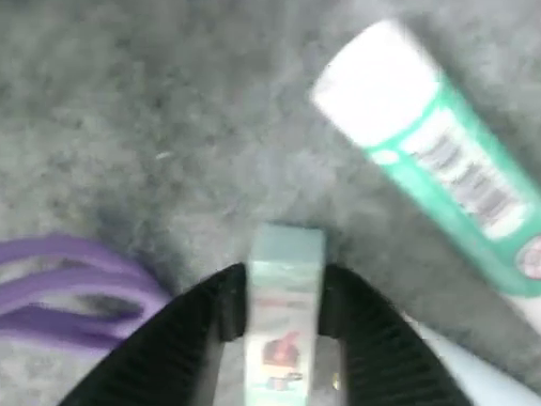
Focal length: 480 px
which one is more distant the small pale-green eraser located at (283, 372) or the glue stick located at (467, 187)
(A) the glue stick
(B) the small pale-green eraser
(B)
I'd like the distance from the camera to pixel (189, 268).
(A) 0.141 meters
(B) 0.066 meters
(A)
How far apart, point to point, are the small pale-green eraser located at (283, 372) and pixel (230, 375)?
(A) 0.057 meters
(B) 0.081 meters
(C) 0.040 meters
(C)
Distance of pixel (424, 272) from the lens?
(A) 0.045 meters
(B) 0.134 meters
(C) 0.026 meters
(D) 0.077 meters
(B)
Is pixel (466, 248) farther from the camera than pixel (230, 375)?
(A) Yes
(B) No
(B)
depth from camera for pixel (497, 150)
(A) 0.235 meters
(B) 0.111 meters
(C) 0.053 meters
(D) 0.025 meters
(B)
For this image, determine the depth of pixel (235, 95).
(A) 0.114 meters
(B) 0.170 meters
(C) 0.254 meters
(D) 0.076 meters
(A)
